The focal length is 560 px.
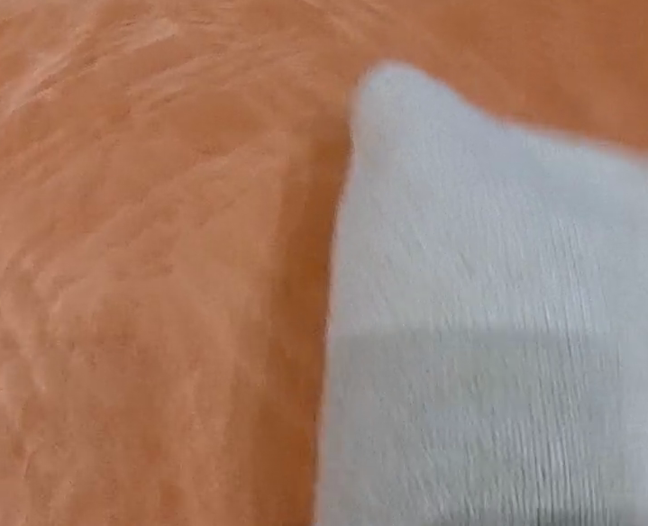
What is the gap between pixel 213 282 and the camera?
0.231 metres

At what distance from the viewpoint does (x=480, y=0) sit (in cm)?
40.5

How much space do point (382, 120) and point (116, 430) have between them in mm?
153

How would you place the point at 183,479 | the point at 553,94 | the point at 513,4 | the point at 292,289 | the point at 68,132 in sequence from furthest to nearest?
the point at 513,4, the point at 553,94, the point at 68,132, the point at 292,289, the point at 183,479

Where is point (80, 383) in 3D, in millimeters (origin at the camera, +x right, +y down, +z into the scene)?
(-98, 41, 203)

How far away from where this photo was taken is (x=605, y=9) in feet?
1.424

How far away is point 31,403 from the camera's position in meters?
0.197

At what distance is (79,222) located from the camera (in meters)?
0.248

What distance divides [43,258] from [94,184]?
4.6 centimetres

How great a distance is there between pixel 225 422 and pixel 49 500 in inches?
2.99

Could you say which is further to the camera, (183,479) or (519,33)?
(519,33)

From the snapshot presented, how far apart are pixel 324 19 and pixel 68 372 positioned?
279mm

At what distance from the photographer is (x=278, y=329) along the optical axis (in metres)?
0.220

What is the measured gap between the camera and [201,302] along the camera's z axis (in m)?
0.225

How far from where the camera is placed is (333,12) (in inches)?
14.66

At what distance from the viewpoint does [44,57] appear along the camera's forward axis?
0.345 meters

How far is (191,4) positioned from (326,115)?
17.3 cm

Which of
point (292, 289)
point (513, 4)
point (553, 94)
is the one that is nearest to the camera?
point (292, 289)

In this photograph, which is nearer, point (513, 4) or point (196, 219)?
point (196, 219)

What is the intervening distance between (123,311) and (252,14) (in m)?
0.243

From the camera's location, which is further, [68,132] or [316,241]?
[68,132]

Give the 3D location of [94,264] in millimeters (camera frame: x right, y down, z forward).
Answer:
(-103, -4, 235)

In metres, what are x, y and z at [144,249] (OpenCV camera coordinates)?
(-0.080, -0.009, 0.240)
